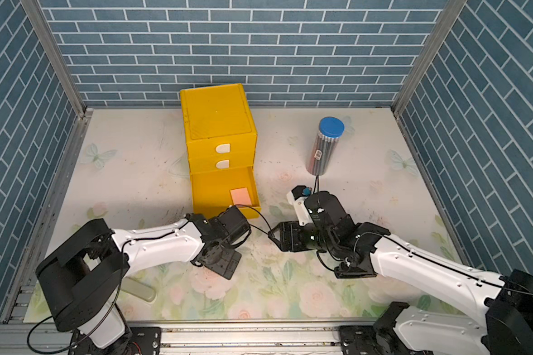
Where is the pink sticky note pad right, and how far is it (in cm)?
(241, 195), 98.4 cm
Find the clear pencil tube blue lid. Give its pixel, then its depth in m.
(331, 128), 0.919 m
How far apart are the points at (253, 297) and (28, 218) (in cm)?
66.6
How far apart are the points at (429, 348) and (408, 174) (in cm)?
59.2
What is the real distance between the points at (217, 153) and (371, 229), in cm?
41.9
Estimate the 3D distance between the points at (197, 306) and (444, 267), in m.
0.55
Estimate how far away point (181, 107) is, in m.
0.93
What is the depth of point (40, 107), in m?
1.01
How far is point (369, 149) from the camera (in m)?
1.12
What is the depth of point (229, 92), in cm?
97.0
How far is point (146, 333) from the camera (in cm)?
76.6
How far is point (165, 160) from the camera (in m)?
1.09
